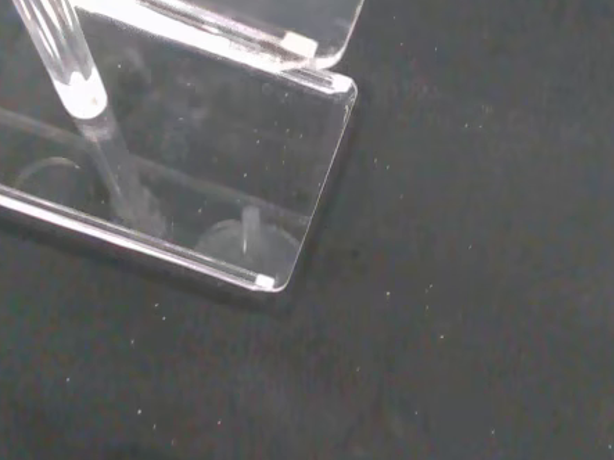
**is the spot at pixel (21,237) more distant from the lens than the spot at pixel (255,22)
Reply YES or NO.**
YES

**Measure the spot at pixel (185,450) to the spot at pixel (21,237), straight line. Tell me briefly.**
Estimated: 4.0 in.

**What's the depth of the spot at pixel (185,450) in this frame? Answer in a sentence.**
The depth is 12.3 in.

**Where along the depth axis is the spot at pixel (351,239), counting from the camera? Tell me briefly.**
Roughly 13.3 in.

